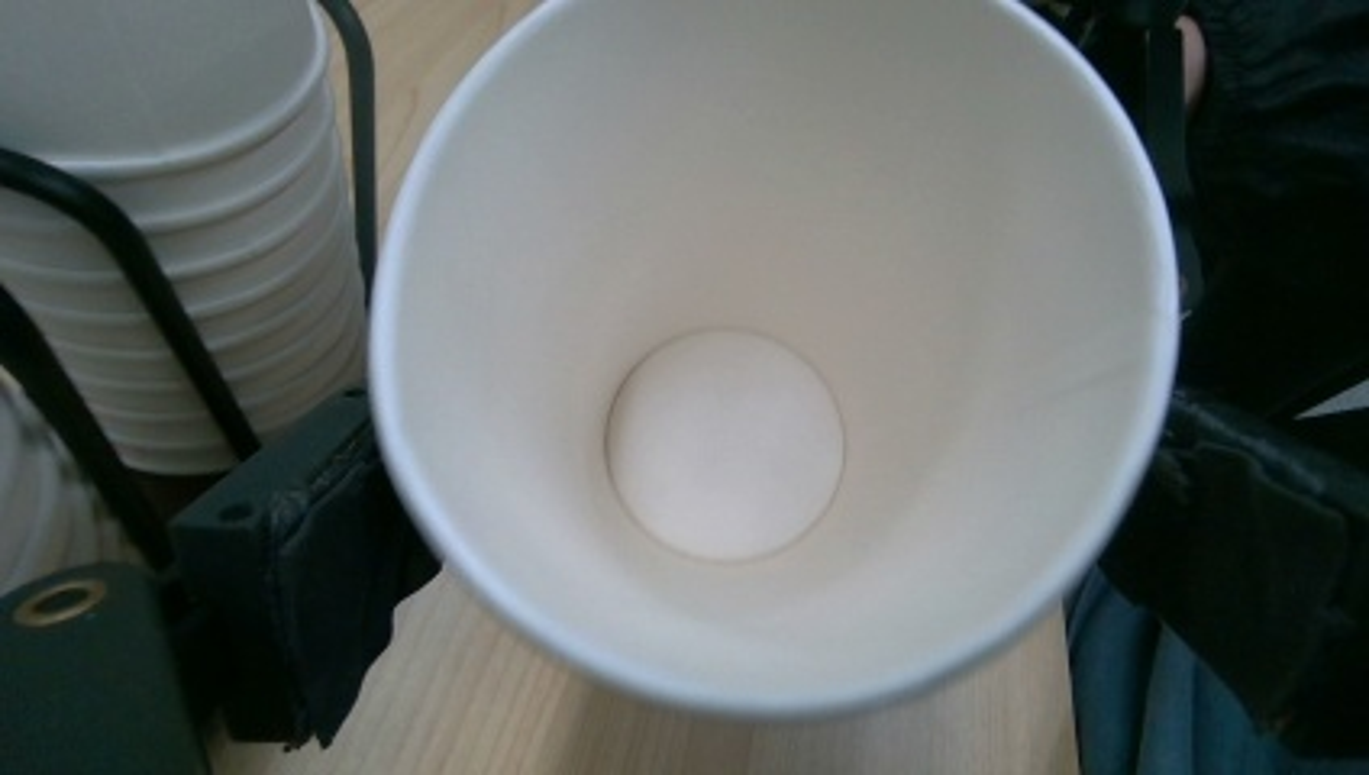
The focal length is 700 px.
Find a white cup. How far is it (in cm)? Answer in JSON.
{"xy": [824, 185], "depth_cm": 10.3}
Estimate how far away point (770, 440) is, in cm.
15.0
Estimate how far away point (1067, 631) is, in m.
0.273
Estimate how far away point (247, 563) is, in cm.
6.2
